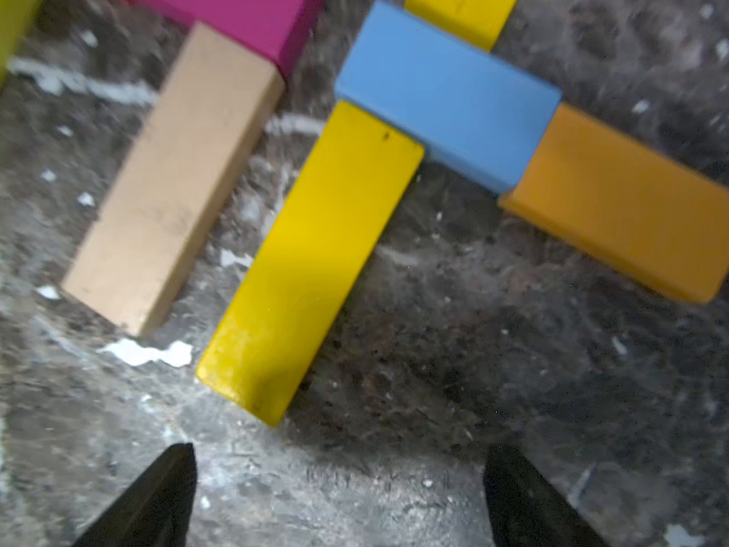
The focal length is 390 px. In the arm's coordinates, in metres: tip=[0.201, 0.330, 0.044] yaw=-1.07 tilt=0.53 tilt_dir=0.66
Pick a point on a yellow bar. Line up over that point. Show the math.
Yellow bar: at (363, 161)
Spot straight below the gripper: (348, 411)
Gap right in the picture ≈ 0.005 m
Gap up in the picture ≈ 0.074 m
Picture right, in the arm's axes = (cos(yaw), sin(yaw)) = (cos(-1.07), sin(-1.07)) = (0.480, -0.877)
Picture up, in the arm's axes = (-sin(yaw), cos(yaw)) = (0.877, 0.480)
Move = gap right × picture right + gap up × picture up = 0.005 × (0.480, -0.877) + 0.074 × (0.877, 0.480) = (0.067, 0.031) m
Target = tip + move = (0.201, 0.330) + (0.067, 0.031) = (0.268, 0.361) m
Length of the move = √(0.067² + 0.031²) = 0.074 m
Lined up already (within 0.02 m)? 0.074 ≥ 0.02, so no
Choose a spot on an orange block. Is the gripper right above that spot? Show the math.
Orange block: at (607, 194)
Spot straight below the gripper: (348, 411)
Gap right in the picture ≈ 0.074 m
Gap up in the picture ≈ 0.064 m
Picture right, in the arm's axes = (cos(yaw), sin(yaw)) = (cos(-1.07), sin(-1.07)) = (0.480, -0.877)
Picture up, in the arm's axes = (-sin(yaw), cos(yaw)) = (0.877, 0.480)
Move = gap right × picture right + gap up × picture up = 0.074 × (0.480, -0.877) + 0.064 × (0.877, 0.480) = (0.092, -0.034) m
Target = tip + move = (0.201, 0.330) + (0.092, -0.034) = (0.293, 0.296) m
Length of the move = √(0.092² + (-0.034)²) = 0.098 m
Lined up (within 0.02 m)? 0.098 ≥ 0.02, so no
